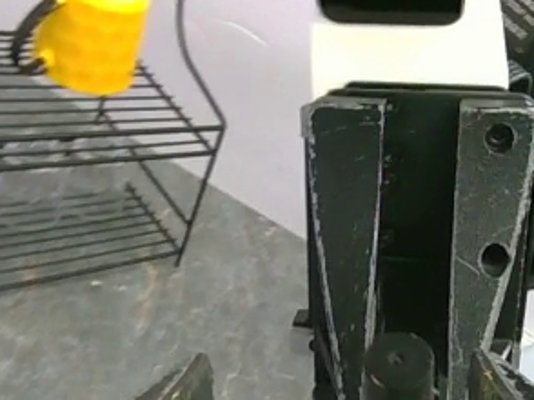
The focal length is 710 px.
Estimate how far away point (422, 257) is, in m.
0.220
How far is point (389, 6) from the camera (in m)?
0.202
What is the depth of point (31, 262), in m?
0.640
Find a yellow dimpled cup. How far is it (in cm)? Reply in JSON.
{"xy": [89, 17], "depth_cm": 57.4}
